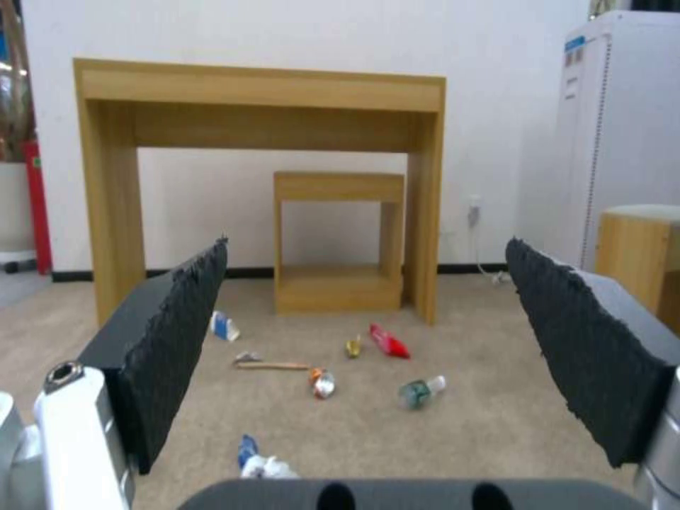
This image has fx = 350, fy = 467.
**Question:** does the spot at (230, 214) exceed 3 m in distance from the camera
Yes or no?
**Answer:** No.

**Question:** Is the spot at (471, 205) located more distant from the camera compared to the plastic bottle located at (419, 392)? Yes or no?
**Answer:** Yes.

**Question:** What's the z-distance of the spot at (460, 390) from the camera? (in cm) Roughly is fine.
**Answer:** 106 cm.

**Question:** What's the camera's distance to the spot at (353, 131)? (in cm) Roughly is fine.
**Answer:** 165 cm.

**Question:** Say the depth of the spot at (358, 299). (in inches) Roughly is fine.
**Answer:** 62 in.

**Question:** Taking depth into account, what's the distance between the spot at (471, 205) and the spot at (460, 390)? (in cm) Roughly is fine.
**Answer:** 124 cm.

